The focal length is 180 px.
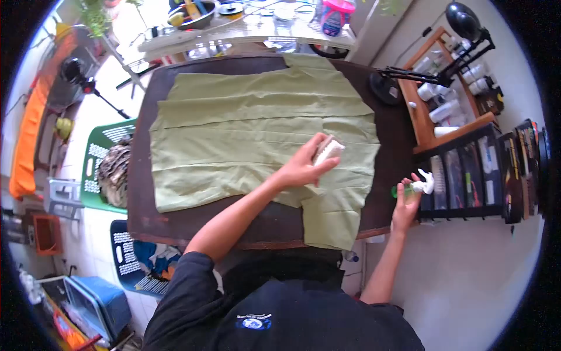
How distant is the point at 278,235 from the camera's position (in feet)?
1.463

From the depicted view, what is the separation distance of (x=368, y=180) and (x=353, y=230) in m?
0.142

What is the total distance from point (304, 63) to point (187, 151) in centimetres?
44.9

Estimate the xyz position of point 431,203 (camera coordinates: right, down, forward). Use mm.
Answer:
(488, 96, 394)

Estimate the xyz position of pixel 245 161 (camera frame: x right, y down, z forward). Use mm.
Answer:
(-73, -30, 447)

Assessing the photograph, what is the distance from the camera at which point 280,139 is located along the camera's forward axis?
18.46 inches

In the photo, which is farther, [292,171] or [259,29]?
[259,29]

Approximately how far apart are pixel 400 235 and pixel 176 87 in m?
0.775

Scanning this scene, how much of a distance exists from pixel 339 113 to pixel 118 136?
3.459 feet

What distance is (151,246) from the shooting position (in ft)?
2.641

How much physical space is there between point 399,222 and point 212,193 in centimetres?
48.1

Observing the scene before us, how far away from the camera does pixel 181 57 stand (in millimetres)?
649

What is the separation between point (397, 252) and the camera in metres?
0.367

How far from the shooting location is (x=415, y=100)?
438 mm

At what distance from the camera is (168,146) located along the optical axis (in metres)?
0.441

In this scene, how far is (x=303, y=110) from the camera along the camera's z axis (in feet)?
1.609

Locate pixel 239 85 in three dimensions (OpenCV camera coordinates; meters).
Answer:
(-0.102, -0.255, 0.473)

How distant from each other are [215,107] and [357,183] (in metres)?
0.444

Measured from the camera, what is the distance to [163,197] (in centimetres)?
40.3
